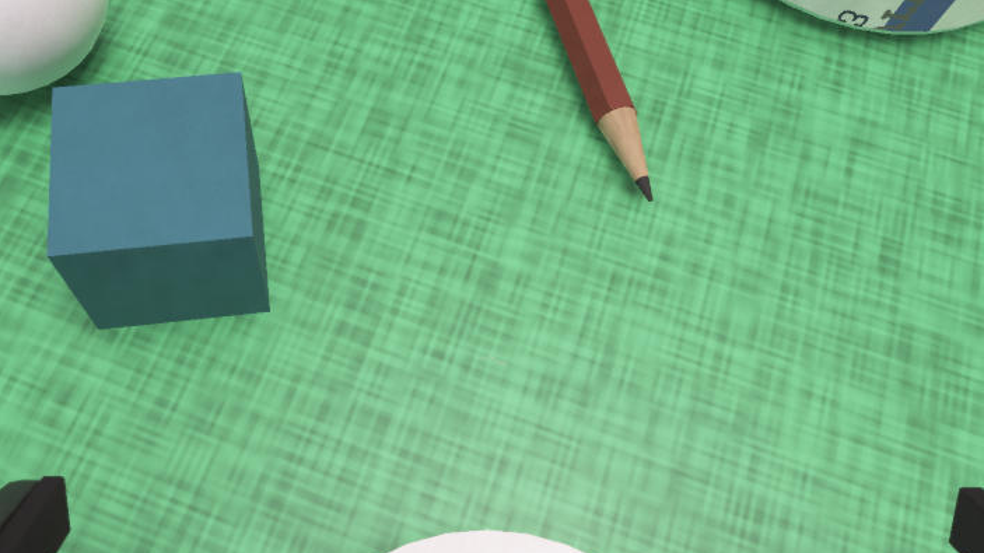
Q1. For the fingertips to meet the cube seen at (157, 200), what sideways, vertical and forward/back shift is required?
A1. Left by 0.051 meters, up by 0.020 meters and forward by 0.056 meters.

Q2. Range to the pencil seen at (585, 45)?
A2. About 0.194 meters.

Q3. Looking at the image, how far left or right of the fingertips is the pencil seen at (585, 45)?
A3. Right by 0.025 meters.

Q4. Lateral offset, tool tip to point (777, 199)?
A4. Right by 0.063 meters.

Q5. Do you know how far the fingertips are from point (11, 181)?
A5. About 0.129 meters.

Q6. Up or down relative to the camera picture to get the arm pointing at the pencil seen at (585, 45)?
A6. Up.

